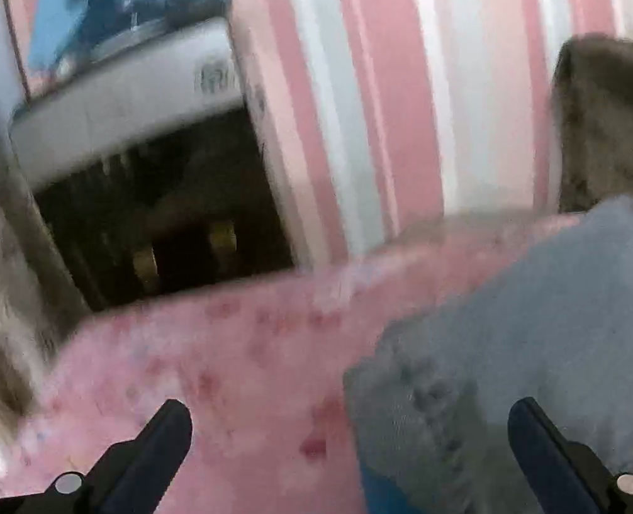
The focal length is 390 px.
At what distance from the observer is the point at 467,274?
326 mm

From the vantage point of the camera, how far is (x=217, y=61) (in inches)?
16.26

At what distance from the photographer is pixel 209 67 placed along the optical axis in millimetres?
415

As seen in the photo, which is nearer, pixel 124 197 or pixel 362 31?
pixel 124 197

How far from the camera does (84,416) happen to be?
277mm

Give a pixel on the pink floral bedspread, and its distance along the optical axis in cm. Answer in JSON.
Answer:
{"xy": [233, 395], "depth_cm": 26.9}

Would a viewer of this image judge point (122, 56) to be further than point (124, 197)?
No

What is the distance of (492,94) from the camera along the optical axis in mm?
739

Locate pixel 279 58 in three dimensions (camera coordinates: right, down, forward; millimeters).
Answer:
(-79, -398, 703)

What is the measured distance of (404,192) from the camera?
85.6cm

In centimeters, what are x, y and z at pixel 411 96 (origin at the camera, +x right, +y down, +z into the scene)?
(19.2, -33.9, 74.7)

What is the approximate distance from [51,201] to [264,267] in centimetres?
35.0

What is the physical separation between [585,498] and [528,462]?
29 millimetres

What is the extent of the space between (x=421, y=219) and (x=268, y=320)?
2.102ft

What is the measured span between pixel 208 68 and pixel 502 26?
0.633 meters

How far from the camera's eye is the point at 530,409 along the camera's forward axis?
0.290 feet

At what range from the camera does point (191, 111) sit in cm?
44.0

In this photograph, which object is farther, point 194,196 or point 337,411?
point 194,196
